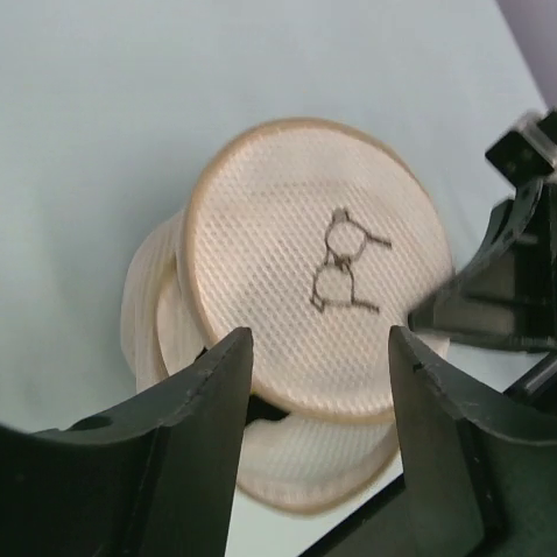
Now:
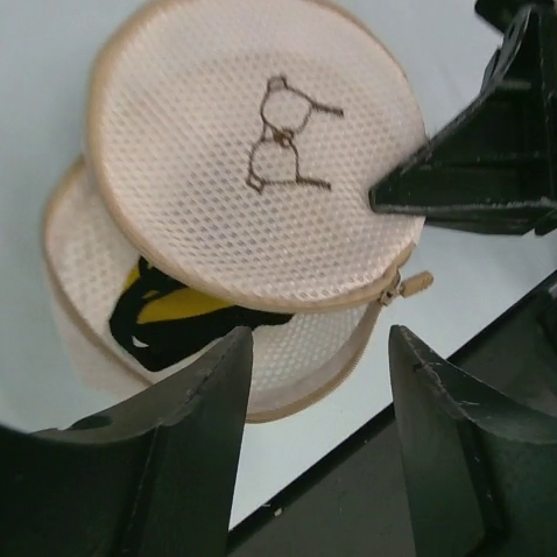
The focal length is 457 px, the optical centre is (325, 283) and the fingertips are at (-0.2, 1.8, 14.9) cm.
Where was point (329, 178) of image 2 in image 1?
[377, 302]
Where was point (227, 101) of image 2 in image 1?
[299, 228]
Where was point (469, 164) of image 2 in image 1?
[489, 300]
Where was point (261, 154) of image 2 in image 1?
[324, 276]
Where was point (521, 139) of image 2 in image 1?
[532, 285]
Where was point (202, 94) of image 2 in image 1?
[279, 221]
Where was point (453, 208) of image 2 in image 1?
[478, 337]
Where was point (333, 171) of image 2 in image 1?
[381, 296]
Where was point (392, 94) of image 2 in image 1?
[429, 232]
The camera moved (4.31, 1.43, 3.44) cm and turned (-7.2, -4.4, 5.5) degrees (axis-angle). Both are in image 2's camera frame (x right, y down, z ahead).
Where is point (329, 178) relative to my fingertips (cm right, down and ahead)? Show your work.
Match in image 1: (377, 302)
Lens distortion: small
Without the rotation = (377, 302) rotated by (7.2, 4.4, -5.5) degrees = (412, 238)
Parallax in x = 412 - 329 = 83 px
Pixels from centre = 412 - 325 = 87 px
Depth = (focal length × move right - pixels from centre × move ahead) / parallax = (457 × 4.31 - 87 × 3.44) / 83 = (1969.67 - 299.28) / 83 = 1670.39 / 83 = 20.1 cm
Right of the camera = (x - centre x) × depth / focal length = (329 - 325) × 20.1 / 457 = 0.2 cm
Down from the camera = (y - centre y) × depth / focal length = (178 - 283) × 20.1 / 457 = -4.6 cm
Offset = (right, down, depth) - fingertips = (0.2, -4.6, 20.1) - (-0.2, 1.8, 14.9) = (0.4, -6.4, 5.2) cm
Is that point where the fingertips would close? no
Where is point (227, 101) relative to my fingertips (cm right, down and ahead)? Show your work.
Match in image 1: (299, 228)
Lens distortion: small
Without the rotation = (299, 228) rotated by (7.2, 4.4, -5.5) degrees = (326, 170)
Parallax in x = 326 - 227 = 99 px
Pixels from centre = 326 - 325 = 1 px
Depth = (focal length × move right - pixels from centre × move ahead) / parallax = (457 × 4.31 - 1 × 3.44) / 99 = (1969.67 - 3.44) / 99 = 1966.23 / 99 = 19.9 cm
Right of the camera = (x - centre x) × depth / focal length = (227 - 325) × 19.9 / 457 = -4.3 cm
Down from the camera = (y - centre y) × depth / focal length = (101 - 283) × 19.9 / 457 = -7.9 cm
Offset = (right, down, depth) - fingertips = (-4.3, -7.9, 19.9) - (-0.2, 1.8, 14.9) = (-4.1, -9.7, 5.0) cm
Is that point where the fingertips would close? no
